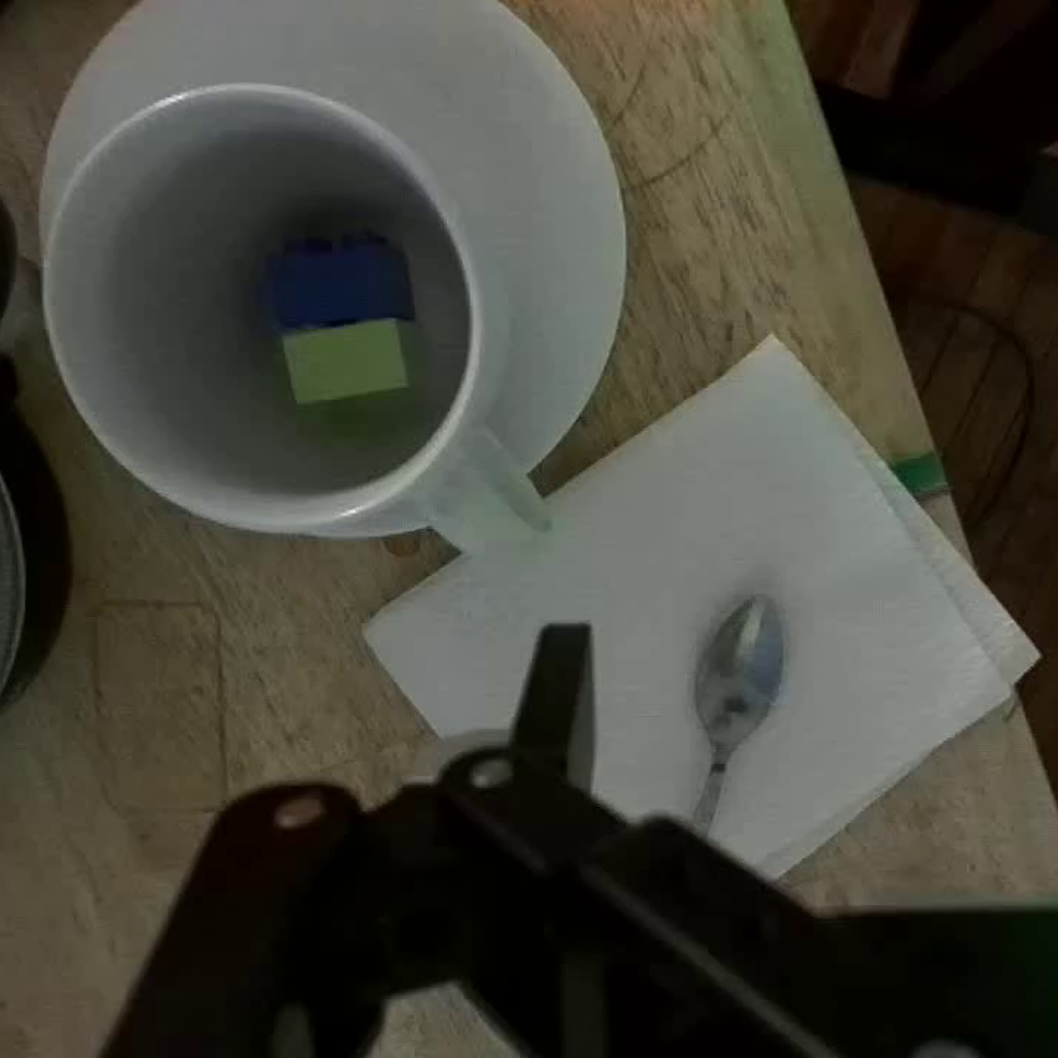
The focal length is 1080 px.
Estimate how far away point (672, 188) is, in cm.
33.8
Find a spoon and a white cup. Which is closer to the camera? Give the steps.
Spoon: at (744, 670), depth ≈ 34.4 cm
White cup: at (153, 346), depth ≈ 25.8 cm
Comparison: 25.8 < 34.4
Answer: white cup
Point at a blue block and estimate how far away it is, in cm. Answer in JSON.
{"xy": [340, 282], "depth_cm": 29.6}
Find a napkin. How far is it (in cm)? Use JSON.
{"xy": [673, 588], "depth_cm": 35.5}
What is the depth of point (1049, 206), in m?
1.17
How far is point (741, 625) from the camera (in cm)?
34.7
